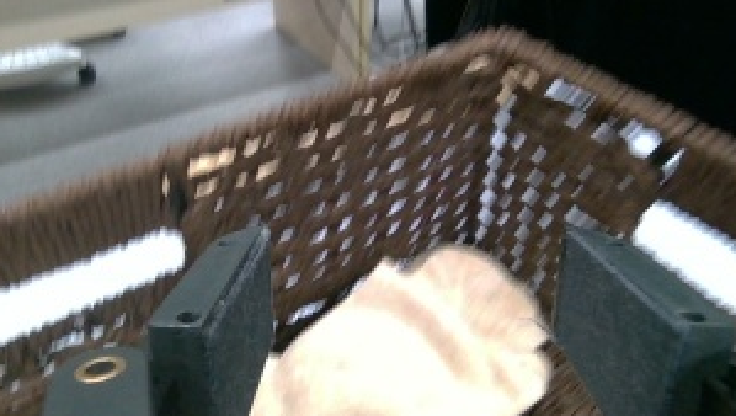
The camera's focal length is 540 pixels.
[request] Could you check which is nearer to the camera, point [456, 144] or point [641, 112]?
[reply] Point [641, 112] is closest.
[request] What distance separates the tan folded cloth at [417, 360] from the dark brown wicker basket at [417, 151]?
[reply] Around 0.09 m, point to point.
[request] Where along the depth axis is the tan folded cloth at [417, 360], counting from the camera?
[reply] Its depth is about 0.22 m.
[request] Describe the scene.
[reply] A dark gripper reaches into a brown woven basket holding a pale, cloth-like item. A grey surface is visible behind the basket, with a dark area at the upper right.
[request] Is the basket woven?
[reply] Yes, it is.
[request] How far is the dark brown wicker basket at [417, 151] from me, looking through this camera?
[reply] Close to 0.23 m.
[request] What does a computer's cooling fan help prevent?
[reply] Overheating.
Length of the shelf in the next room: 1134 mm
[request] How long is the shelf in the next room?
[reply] The shelf in the next room is 1134 mm long.
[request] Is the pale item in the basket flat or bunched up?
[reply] Bunched up.
